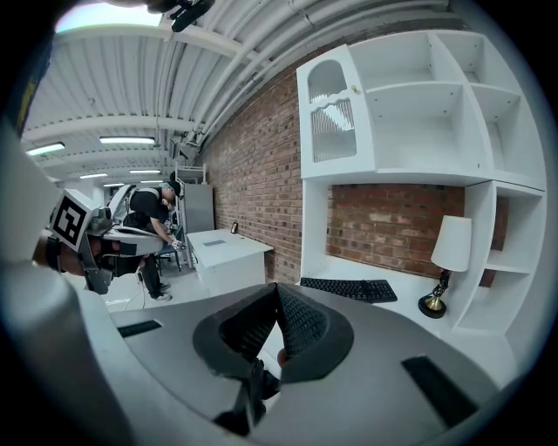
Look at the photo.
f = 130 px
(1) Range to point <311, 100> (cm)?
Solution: 46.9 cm.
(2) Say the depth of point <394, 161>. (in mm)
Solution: 444 mm.
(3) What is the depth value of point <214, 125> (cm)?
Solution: 174.7 cm.
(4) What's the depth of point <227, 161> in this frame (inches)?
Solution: 72.0 in.
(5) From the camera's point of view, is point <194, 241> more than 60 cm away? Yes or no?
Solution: Yes.
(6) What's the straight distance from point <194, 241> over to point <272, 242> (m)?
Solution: 0.880 m.
